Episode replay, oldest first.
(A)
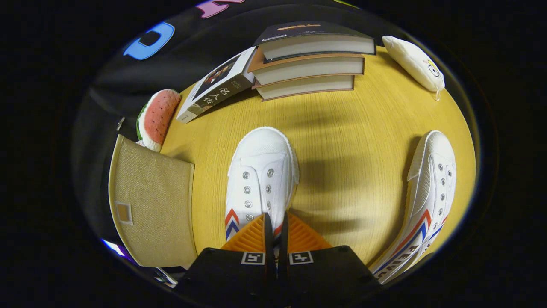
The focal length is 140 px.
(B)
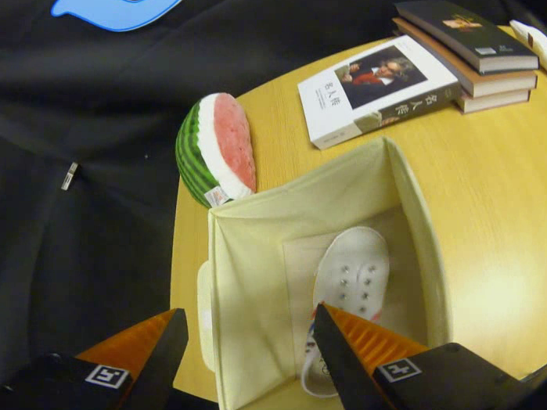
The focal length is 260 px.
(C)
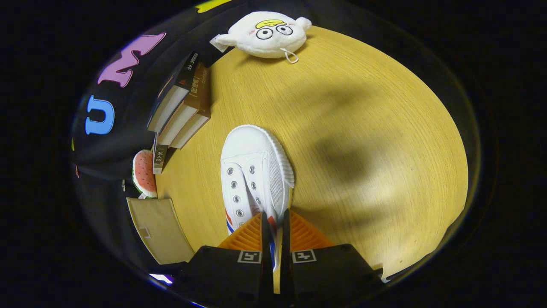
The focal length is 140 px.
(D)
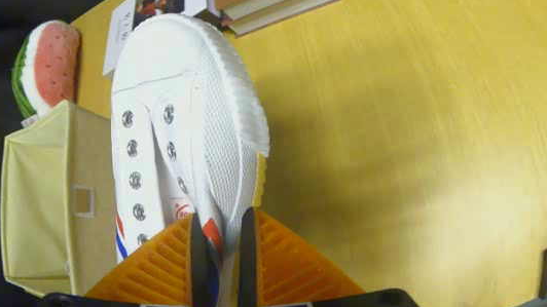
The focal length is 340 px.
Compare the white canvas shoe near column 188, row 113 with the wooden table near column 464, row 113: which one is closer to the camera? The white canvas shoe.
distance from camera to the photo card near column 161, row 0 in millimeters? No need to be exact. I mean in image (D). Around 478 millimeters.
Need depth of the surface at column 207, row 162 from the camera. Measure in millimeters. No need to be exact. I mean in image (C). Around 264 millimeters.
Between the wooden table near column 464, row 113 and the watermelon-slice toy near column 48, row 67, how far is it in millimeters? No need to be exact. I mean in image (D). Around 724 millimeters.
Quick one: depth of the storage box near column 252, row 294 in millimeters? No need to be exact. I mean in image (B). Around 291 millimeters.
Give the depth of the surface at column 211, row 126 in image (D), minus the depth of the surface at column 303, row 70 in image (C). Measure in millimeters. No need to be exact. -42 millimeters.
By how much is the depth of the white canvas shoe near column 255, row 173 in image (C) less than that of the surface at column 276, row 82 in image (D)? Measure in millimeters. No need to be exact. 288 millimeters.
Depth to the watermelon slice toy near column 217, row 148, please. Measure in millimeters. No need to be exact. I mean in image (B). Around 421 millimeters.
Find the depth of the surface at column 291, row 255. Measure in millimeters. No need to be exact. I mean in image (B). Around 383 millimeters.
